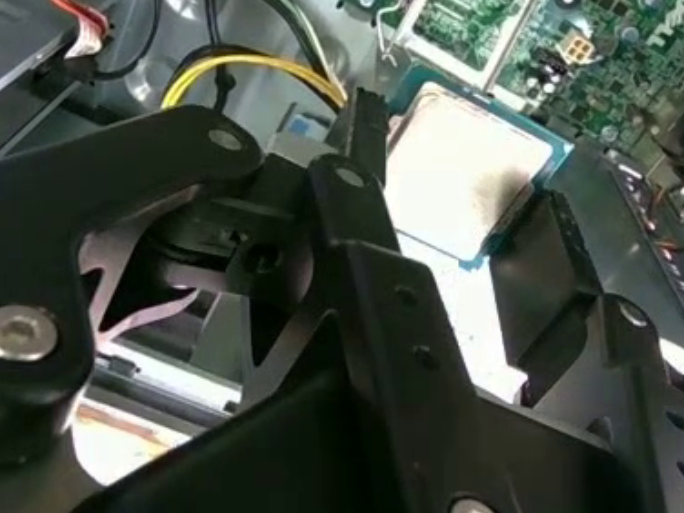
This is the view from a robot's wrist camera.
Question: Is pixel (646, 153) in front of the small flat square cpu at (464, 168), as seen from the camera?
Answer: no

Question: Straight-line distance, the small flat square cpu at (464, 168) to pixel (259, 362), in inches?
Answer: Just about 2.5 in.

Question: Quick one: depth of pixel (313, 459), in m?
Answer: That's 0.071 m.

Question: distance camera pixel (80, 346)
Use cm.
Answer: Depth: 6.9 cm.

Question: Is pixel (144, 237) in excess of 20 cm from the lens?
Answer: no

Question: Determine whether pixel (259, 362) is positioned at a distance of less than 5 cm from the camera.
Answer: no

